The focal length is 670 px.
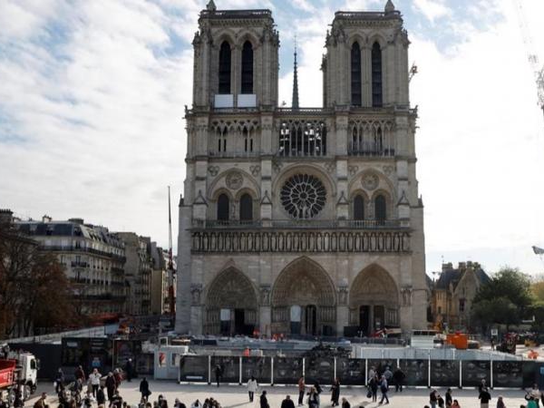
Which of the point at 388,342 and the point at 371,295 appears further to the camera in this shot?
the point at 371,295

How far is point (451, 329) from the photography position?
69.3 metres

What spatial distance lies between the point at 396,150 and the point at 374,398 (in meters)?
31.0

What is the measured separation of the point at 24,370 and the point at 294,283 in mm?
29613

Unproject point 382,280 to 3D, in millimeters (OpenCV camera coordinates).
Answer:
(8854, 6155, 54047)

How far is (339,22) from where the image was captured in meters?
57.2

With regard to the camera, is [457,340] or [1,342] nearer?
[1,342]

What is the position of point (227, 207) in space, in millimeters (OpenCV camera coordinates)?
(-3725, 263, 55927)

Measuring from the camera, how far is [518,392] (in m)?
30.0

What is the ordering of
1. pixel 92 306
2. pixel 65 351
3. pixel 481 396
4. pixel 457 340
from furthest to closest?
pixel 92 306 → pixel 457 340 → pixel 65 351 → pixel 481 396

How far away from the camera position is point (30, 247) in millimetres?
49096

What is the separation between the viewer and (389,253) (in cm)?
5304

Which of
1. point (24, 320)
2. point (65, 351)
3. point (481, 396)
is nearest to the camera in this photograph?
point (481, 396)

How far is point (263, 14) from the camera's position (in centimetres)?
5747

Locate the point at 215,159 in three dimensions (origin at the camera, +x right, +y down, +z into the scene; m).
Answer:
(-4.65, -3.69, 55.34)

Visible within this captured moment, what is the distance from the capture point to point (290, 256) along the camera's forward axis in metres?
53.1

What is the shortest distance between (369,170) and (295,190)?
6.32 m

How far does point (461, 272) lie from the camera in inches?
2934

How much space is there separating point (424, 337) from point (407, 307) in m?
8.14

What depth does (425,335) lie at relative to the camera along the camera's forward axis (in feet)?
156

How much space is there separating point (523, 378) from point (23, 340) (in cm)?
2484

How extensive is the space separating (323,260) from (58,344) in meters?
25.5
